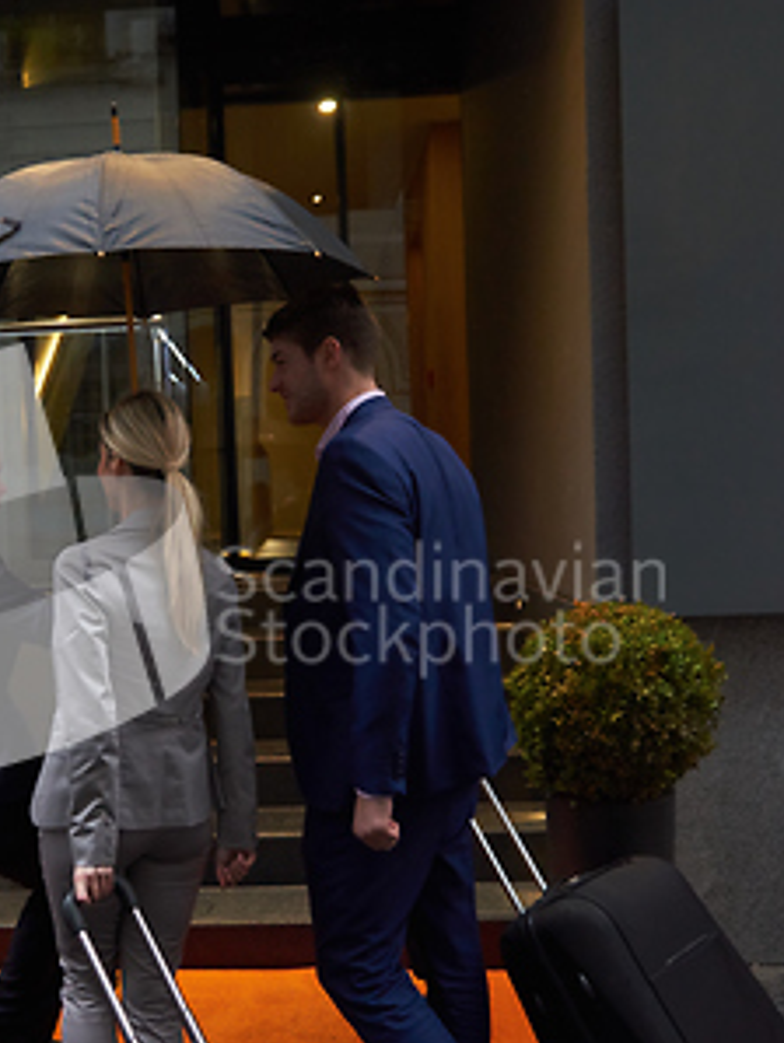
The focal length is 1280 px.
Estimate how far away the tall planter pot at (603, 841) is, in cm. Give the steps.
Edge pixels: (546, 840), (675, 831)
Actual span ≈ 38.0 cm
Span in the image = sqrt((675 - 546)^2 + (840 - 831)^2) = 129 px
Distance from the camera = focal length * actual span / span in the image = 1280 * 38.0 / 129 = 377.1 cm
